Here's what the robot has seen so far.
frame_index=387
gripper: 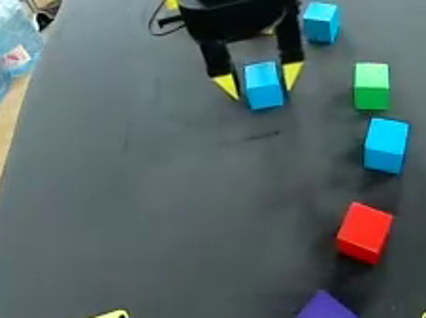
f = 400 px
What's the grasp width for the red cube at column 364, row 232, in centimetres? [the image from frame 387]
3.5 cm.
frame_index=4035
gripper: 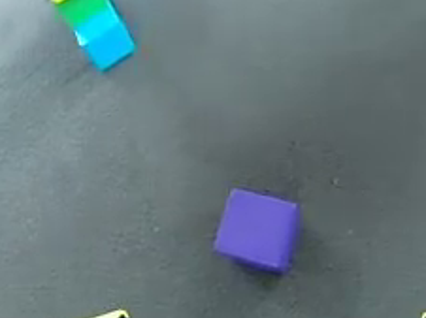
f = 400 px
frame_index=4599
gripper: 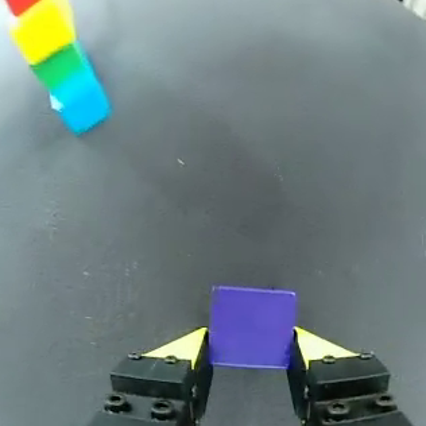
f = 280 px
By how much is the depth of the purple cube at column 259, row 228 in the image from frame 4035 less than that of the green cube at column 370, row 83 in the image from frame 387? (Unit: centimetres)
15.4 cm.
